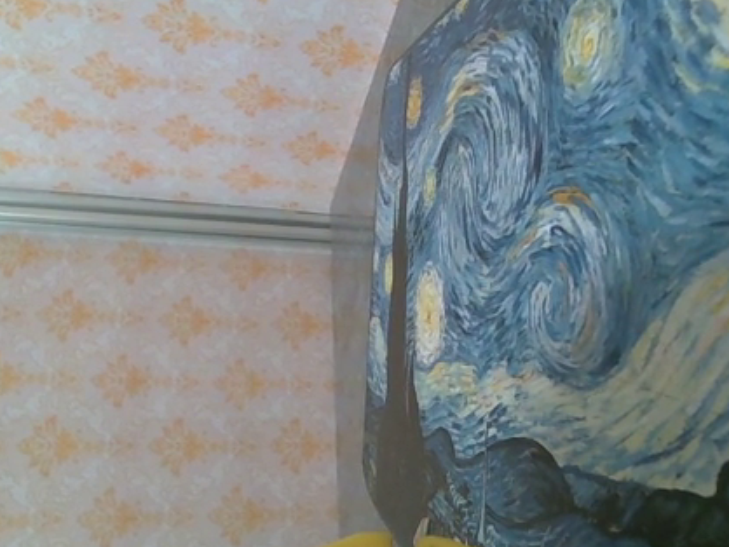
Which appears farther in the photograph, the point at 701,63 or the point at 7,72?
the point at 7,72

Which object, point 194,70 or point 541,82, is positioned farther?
point 194,70

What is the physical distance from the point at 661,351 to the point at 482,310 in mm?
52

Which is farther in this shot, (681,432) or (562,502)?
(562,502)

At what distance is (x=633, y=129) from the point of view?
0.256 ft

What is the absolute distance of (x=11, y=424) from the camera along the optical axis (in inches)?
27.52

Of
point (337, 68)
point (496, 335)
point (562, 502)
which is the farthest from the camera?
point (337, 68)

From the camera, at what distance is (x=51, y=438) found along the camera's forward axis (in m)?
0.702

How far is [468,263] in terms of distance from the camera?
12.9cm

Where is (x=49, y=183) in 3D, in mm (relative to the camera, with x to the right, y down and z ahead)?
(-340, -96, 770)

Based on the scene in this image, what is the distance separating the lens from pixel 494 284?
0.116m

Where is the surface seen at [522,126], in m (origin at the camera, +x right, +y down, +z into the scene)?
(0.025, -0.023, 0.109)

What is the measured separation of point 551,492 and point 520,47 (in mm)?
70

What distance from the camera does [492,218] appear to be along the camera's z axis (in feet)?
0.389

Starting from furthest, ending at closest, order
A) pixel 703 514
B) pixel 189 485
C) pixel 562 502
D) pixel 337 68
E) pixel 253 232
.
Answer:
pixel 253 232 → pixel 189 485 → pixel 337 68 → pixel 562 502 → pixel 703 514

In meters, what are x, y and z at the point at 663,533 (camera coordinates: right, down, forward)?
(0.032, 0.028, 0.068)

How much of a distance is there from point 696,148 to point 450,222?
0.073m

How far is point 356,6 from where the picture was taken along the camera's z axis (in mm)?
546

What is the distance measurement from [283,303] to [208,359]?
4.25 inches

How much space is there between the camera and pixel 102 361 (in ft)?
2.442

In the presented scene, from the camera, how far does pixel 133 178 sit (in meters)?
0.766

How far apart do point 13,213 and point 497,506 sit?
2.565ft

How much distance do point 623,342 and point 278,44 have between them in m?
0.554
